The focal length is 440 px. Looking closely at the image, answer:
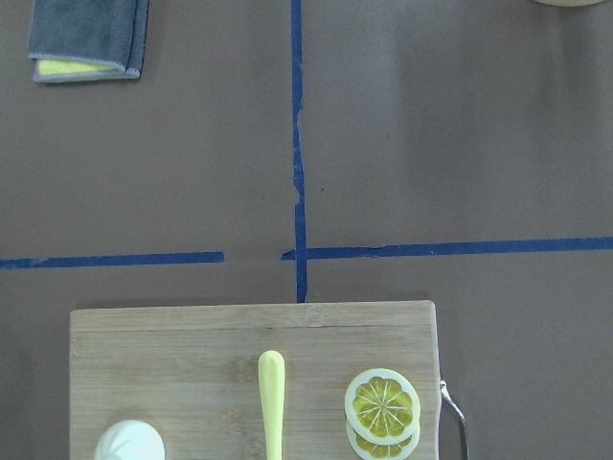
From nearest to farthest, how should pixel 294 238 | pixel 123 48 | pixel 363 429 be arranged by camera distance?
pixel 363 429, pixel 294 238, pixel 123 48

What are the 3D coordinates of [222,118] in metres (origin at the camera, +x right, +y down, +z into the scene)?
(-0.081, -0.104, 0.420)

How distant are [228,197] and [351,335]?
16.8cm

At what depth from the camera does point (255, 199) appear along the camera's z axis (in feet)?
1.340

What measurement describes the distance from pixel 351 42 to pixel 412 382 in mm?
300

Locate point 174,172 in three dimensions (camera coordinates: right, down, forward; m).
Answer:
(-0.127, -0.054, 0.425)

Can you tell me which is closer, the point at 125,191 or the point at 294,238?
the point at 294,238

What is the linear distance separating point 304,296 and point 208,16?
0.284 metres

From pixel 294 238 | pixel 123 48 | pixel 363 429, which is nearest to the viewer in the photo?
pixel 363 429

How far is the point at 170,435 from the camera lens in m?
0.388

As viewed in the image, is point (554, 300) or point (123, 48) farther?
point (123, 48)

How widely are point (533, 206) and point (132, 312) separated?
1.183 ft

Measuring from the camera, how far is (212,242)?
1.354 ft

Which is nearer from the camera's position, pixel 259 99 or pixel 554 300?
pixel 554 300

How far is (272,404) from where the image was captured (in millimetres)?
366

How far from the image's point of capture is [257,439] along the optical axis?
0.373 m

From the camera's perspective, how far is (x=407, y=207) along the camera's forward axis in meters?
0.383

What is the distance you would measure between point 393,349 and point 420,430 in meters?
0.066

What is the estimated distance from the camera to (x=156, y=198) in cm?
42.6

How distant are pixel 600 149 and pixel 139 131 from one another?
0.411m

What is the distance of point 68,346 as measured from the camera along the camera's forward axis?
430 mm

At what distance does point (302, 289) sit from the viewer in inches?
15.53

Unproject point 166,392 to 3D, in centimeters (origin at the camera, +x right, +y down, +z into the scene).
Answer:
(-12.5, 14.5, 39.2)
